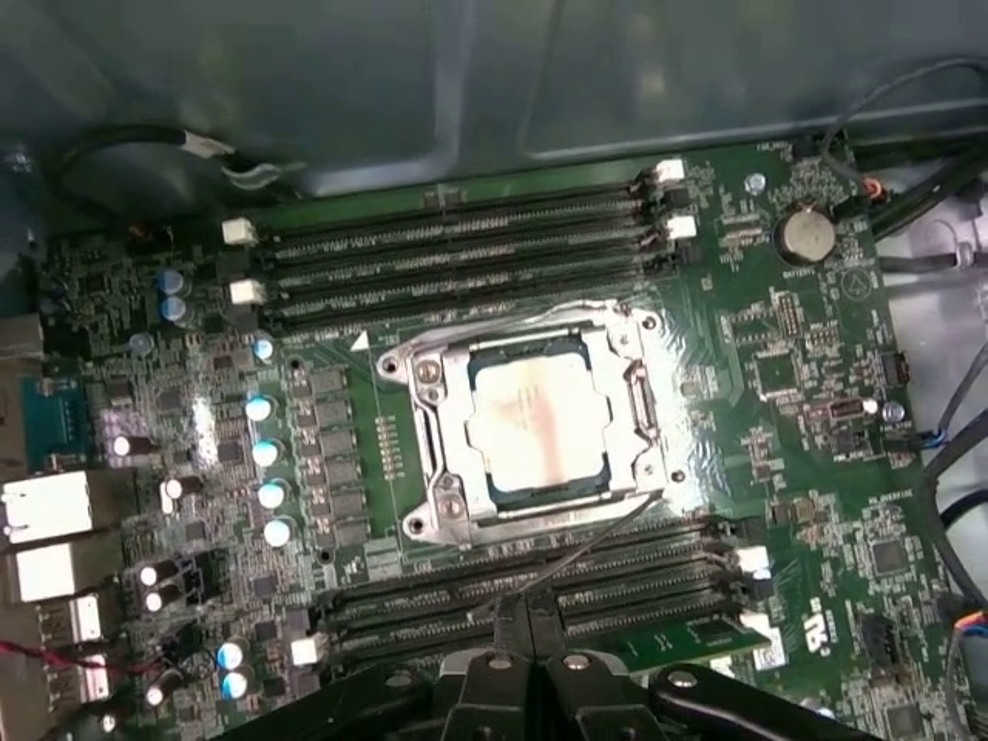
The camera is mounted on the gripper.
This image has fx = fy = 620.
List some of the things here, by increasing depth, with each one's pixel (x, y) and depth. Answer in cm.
- cylindrical capacitor: [155, 601]; 18.9 cm
- cylindrical capacitor: [150, 575]; 19.0 cm
- cylindrical capacitor: [122, 445]; 19.2 cm
- cylindrical capacitor: [167, 683]; 19.2 cm
- cylindrical capacitor: [236, 684]; 19.3 cm
- cylindrical capacitor: [173, 488]; 19.3 cm
- cylindrical capacitor: [232, 653]; 19.4 cm
- black cable: [973, 434]; 19.6 cm
- cylindrical capacitor: [278, 531]; 19.8 cm
- cylindrical capacitor: [272, 493]; 19.9 cm
- black cable: [899, 81]; 19.9 cm
- cylindrical capacitor: [266, 453]; 19.9 cm
- cylindrical capacitor: [260, 408]; 20.0 cm
- cylindrical capacitor: [173, 309]; 20.1 cm
- cylindrical capacitor: [170, 281]; 20.1 cm
- black RAM slot: [284, 267]; 20.8 cm
- green computer motherboard: [348, 426]; 21.0 cm
- black cable: [979, 497]; 23.3 cm

